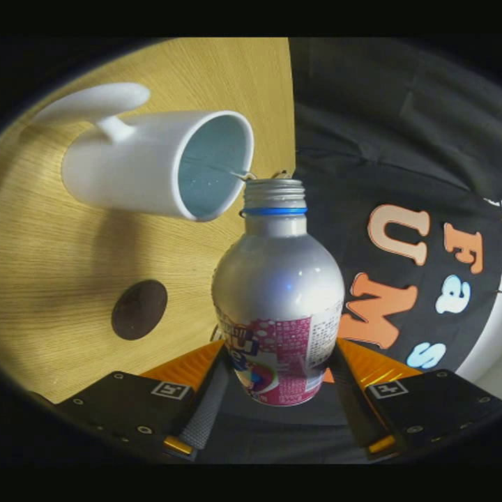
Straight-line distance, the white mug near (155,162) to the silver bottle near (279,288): 7.4 centimetres.
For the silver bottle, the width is 6.1 centimetres.
